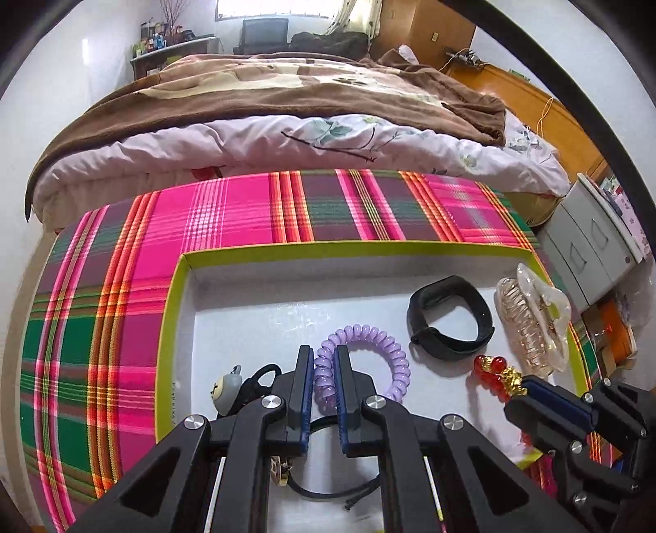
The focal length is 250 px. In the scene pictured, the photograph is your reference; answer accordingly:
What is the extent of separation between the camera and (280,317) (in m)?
0.146

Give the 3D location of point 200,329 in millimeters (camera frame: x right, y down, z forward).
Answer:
(-74, 26, 135)

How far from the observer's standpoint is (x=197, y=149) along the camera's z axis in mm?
378

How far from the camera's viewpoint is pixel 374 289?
163 millimetres

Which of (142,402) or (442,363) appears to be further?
(442,363)

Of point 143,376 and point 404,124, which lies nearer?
point 143,376

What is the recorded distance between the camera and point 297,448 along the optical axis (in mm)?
66

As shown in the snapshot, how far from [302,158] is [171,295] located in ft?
1.336

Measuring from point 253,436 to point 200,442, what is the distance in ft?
0.056

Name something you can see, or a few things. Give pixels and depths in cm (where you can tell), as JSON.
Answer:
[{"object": "plaid cloth", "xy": [102, 328]}, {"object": "small grey charm", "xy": [225, 389], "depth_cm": 9.5}, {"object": "black wristband", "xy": [451, 320], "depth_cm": 15.9}, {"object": "purple coil hair tie", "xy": [385, 344]}, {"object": "bed", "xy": [287, 135], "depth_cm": 40.7}, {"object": "black cord hair tie", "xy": [328, 492]}]

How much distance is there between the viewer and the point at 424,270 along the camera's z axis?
0.549 feet

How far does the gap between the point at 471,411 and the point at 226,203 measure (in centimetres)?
24.2

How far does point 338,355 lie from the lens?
110mm

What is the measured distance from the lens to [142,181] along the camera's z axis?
38.6cm

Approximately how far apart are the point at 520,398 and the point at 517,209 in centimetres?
87.7

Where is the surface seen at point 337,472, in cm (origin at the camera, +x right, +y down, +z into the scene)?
(0.6, 9.4, 10.2)

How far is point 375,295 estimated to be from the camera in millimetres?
161

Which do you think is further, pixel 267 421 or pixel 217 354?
pixel 217 354
